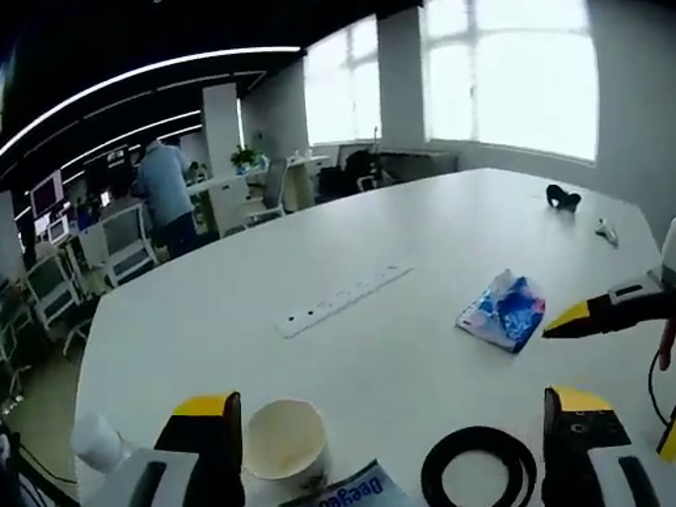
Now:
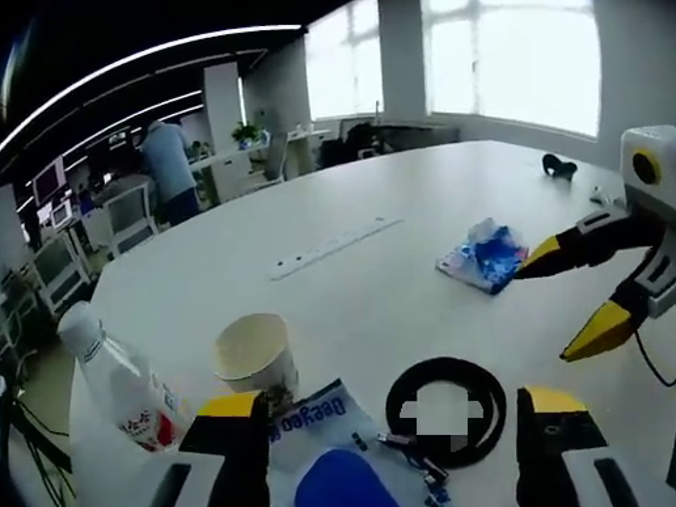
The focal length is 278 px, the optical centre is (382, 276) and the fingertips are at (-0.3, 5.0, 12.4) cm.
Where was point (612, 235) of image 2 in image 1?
[641, 307]
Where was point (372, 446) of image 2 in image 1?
out of view
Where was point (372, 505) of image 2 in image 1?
out of view
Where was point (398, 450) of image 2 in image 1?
out of view
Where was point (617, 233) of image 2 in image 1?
[646, 306]
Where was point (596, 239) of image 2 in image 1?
[625, 309]
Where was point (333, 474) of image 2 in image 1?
out of view
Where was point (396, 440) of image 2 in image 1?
out of view
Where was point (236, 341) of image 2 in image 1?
[264, 430]
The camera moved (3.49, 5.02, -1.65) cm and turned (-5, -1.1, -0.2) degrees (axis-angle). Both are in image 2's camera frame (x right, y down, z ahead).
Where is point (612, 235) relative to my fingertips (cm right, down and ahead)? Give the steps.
In image 1: (641, 307)
Lens distortion: too large to triangulate
Estimated depth ≈ 19.5 cm
Right of the camera ≈ 21.9 cm
Down from the camera ≈ -4.0 cm
Offset = (right, down, depth) - fingertips = (21.9, -4.0, 19.5) - (-0.3, 5.0, 12.4) = (22.2, -9.0, 7.1) cm
Between the fingers? no
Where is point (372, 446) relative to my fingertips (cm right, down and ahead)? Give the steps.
In image 1: out of view, so can't triangulate
Estimated depth ≈ 19.5 cm
Right of the camera ≈ -0.8 cm
Down from the camera ≈ 13.7 cm
Offset = (right, down, depth) - fingertips = (-0.8, 13.7, 19.5) - (-0.3, 5.0, 12.4) = (-0.5, 8.7, 7.1) cm
Between the fingers? no
